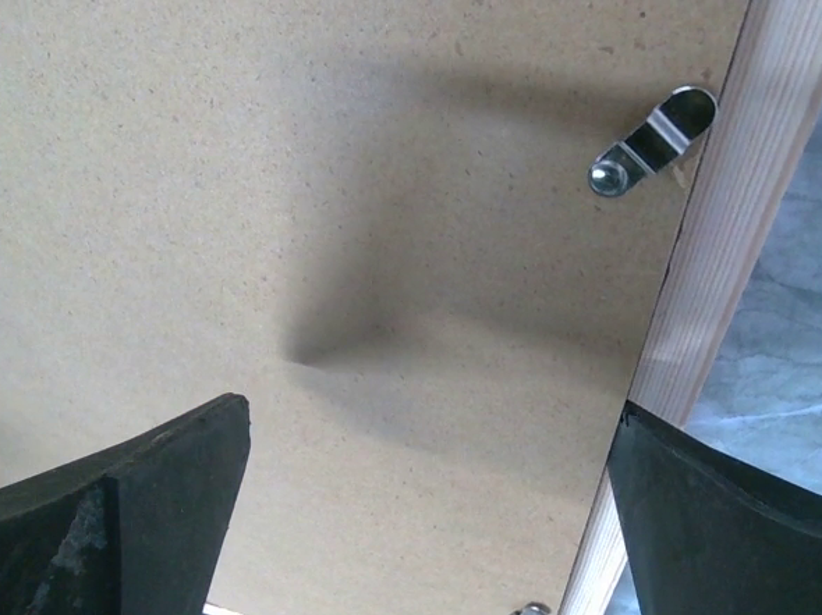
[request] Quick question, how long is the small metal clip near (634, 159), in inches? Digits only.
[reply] 1.0
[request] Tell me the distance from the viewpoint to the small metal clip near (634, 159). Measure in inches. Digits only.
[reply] 4.6
